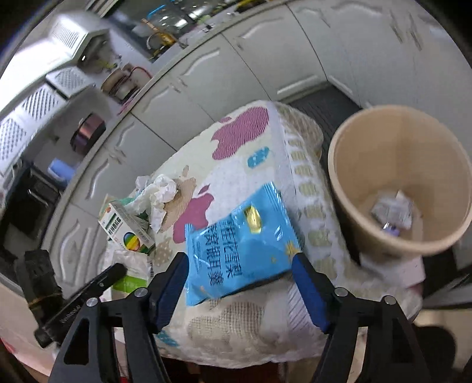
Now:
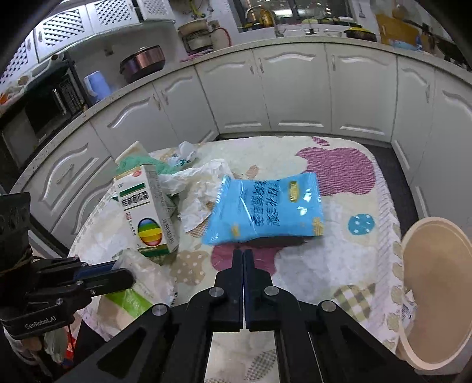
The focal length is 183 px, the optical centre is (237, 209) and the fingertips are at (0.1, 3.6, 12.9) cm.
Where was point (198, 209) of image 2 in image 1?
[157, 213]
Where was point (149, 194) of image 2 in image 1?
[120, 218]
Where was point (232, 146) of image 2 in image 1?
[171, 162]
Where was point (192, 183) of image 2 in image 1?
[149, 200]
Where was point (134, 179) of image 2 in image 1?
[109, 214]
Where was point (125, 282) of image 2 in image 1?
[120, 272]
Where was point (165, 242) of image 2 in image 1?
[143, 242]
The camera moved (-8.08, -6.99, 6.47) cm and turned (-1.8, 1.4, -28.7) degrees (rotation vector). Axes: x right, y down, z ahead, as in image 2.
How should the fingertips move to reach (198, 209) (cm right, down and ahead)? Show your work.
In image 1: (157, 213)
Lens distortion: too large to triangulate
Estimated depth: about 22.9 cm
Right of the camera: about -5.0 cm
Down from the camera: about 0.1 cm
Offset = (right, down, depth) - fingertips = (-5.0, 0.1, 22.9) - (0.1, 3.6, 12.9) = (-5.1, -3.5, 10.0) cm
Between the fingers? no
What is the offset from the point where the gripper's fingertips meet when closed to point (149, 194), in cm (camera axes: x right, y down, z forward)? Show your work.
In image 1: (120, 218)
Lens distortion: too large to triangulate
Estimated depth: about 17.7 cm
Right of the camera: about -9.3 cm
Down from the camera: about -1.5 cm
Offset = (right, down, depth) - fingertips = (-9.3, -1.5, 17.7) - (0.1, 3.6, 12.9) = (-9.4, -5.1, 4.8) cm
Between the fingers? no
